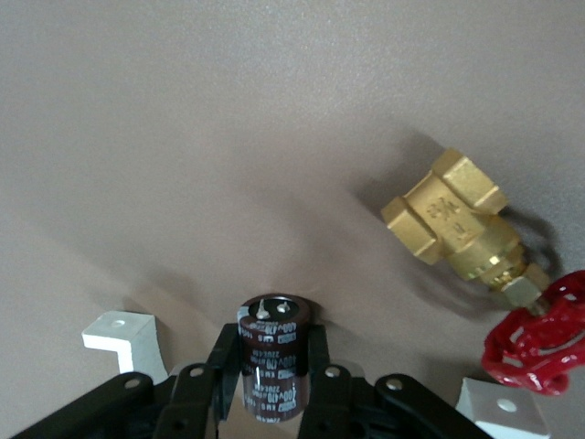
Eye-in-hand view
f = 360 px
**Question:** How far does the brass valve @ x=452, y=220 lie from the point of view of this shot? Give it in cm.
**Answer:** 11.6 cm.

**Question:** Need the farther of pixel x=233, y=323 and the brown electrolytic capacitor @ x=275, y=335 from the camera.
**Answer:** Pixel x=233, y=323.

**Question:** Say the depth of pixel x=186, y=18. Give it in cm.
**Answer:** 14.0 cm.

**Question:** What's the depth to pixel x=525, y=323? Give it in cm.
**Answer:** 11.0 cm.

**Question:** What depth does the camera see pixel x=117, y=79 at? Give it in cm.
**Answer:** 15.4 cm.

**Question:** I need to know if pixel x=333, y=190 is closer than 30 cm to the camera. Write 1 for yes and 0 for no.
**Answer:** 1

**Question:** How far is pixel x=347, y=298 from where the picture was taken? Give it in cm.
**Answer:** 15.6 cm.

